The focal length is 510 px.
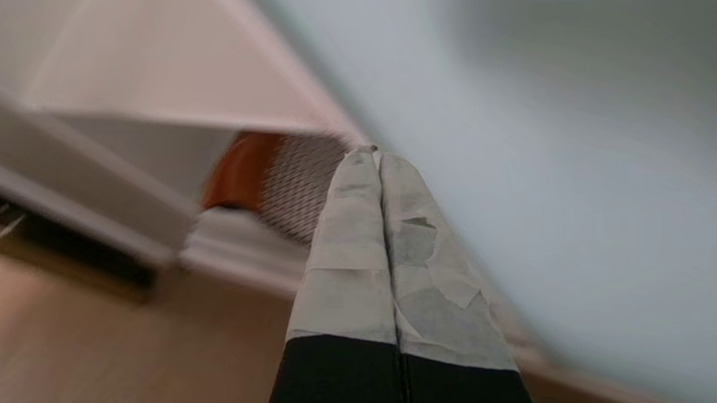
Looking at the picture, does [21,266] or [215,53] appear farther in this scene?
[21,266]

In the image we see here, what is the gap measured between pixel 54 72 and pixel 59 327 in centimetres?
84.2

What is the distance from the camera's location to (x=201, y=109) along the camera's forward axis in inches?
21.10

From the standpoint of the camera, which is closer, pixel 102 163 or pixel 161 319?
pixel 102 163

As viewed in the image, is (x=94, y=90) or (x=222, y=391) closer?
(x=94, y=90)

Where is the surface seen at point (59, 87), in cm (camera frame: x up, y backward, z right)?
(17.3, -73.8, -45.4)

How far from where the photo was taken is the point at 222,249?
3.614ft

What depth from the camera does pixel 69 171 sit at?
2.996 ft

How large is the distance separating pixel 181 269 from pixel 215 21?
2.471 feet

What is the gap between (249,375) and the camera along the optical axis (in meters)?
1.026

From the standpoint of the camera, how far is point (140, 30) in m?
0.695

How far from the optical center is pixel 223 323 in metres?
1.107

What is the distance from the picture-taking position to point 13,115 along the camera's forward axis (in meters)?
0.823

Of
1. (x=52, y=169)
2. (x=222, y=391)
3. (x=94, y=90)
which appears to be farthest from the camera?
(x=222, y=391)

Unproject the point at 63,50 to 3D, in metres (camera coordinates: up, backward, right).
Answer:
(0.249, -0.802, -0.487)

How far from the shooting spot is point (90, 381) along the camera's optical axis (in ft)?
3.915

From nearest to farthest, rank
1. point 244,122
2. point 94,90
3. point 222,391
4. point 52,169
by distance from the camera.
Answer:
point 244,122 → point 94,90 → point 52,169 → point 222,391

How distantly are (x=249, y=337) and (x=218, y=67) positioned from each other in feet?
2.210

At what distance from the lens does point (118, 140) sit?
958mm

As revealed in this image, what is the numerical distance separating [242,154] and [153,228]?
28.1 cm

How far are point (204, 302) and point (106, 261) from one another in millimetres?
273

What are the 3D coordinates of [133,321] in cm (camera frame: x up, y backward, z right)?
(-29.6, -122.2, -55.6)

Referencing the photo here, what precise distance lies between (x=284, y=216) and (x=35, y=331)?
0.949 metres
